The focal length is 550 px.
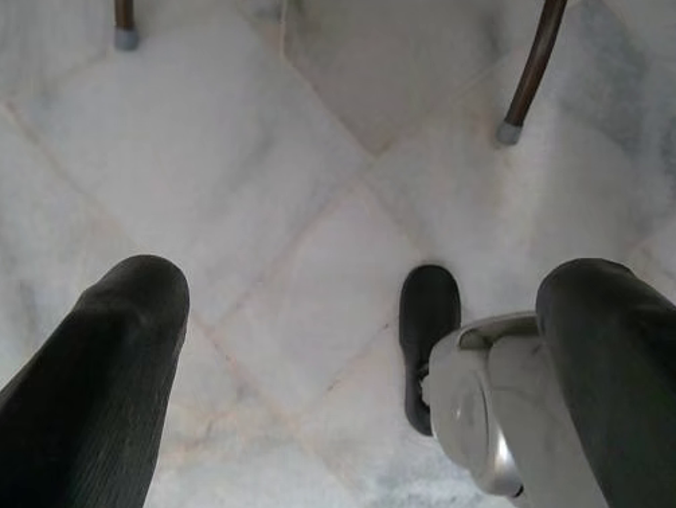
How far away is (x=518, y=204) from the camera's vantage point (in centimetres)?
62.4

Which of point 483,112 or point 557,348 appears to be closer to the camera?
point 557,348

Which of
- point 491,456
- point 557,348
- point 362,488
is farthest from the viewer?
point 362,488

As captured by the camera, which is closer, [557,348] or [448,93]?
[557,348]

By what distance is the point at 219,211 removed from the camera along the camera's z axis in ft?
2.045

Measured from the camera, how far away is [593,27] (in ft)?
2.070

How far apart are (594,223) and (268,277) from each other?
379 mm

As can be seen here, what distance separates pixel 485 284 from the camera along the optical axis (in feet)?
2.037

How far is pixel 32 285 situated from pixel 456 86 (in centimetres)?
54.4

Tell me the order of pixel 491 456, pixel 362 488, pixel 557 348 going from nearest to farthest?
pixel 557 348 < pixel 491 456 < pixel 362 488

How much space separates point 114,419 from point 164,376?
19 millimetres

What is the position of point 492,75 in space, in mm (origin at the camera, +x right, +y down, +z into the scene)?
(178, -205, 627)

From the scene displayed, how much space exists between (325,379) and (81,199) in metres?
0.353

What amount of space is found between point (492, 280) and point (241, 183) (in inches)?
12.13

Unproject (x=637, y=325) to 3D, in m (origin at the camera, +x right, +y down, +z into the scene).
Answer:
(0.042, 0.010, 0.077)

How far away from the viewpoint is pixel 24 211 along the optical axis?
62.7 cm

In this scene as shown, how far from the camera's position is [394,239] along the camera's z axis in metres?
0.622

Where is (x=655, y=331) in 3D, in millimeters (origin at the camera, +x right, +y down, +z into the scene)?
(43, 11, 74)

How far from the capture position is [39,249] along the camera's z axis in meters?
0.626

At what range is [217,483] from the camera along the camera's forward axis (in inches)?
24.26

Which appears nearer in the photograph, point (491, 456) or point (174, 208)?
point (491, 456)

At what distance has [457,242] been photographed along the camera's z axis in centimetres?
62.2

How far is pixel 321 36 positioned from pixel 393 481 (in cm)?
51.7
